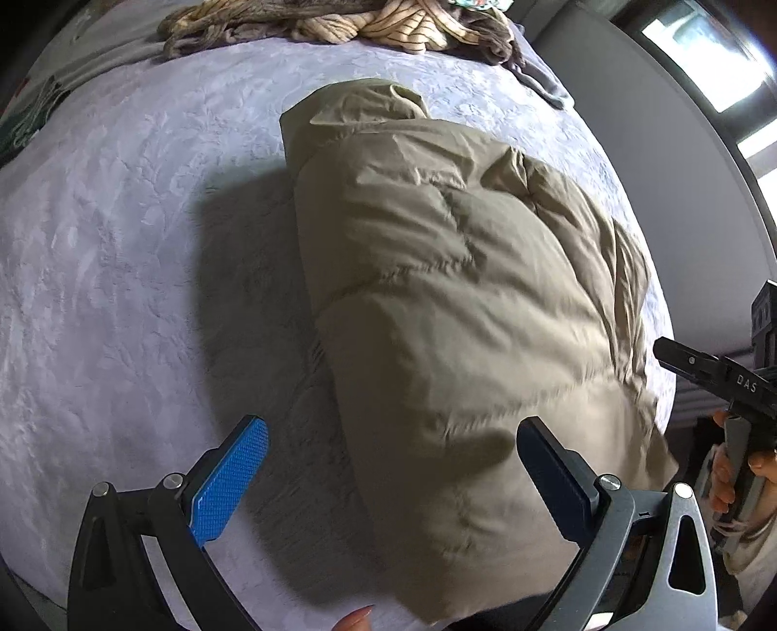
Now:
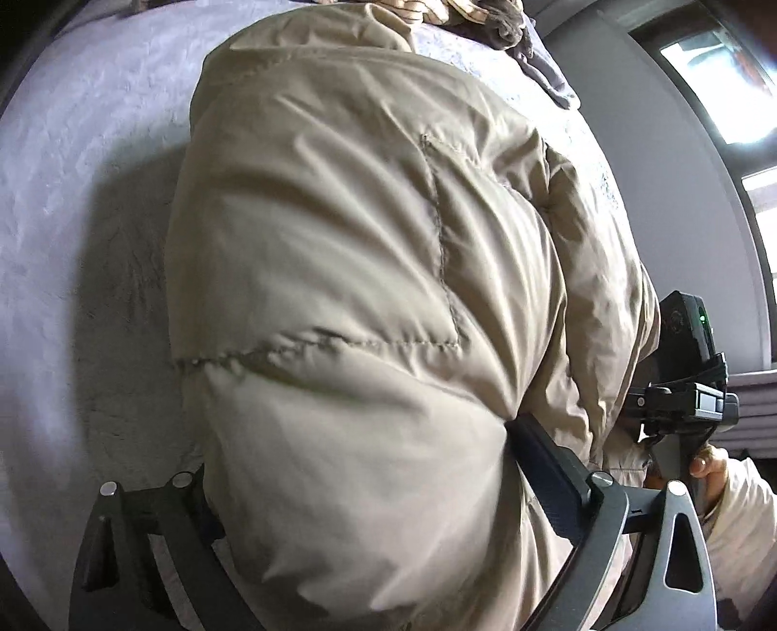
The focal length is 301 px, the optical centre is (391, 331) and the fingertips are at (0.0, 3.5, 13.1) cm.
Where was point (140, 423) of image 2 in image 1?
[260, 366]
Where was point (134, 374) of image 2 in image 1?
[254, 332]
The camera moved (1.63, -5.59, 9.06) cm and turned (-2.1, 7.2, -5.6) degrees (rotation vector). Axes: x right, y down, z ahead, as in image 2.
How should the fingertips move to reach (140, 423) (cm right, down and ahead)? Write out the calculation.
In image 1: (260, 366)
Lens distortion: too large to triangulate
Depth by eye ~ 12.6 cm
Right of the camera ~ -15.0 cm
Down from the camera ~ 5.5 cm
From the fingertips = (right, down, depth) - fingertips = (-15.0, 5.5, 12.6) - (0.0, 3.5, 13.1) = (-15.0, 2.0, -0.5) cm
Between the fingers? no
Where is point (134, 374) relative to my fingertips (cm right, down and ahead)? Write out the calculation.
In image 1: (254, 332)
Lens distortion: too large to triangulate
Depth by eye ~ 12.7 cm
Right of the camera ~ -15.1 cm
Down from the camera ~ 2.6 cm
From the fingertips = (right, down, depth) - fingertips = (-15.1, 2.6, 12.7) - (0.0, 3.5, 13.1) = (-15.1, -0.9, -0.4) cm
Between the fingers? no
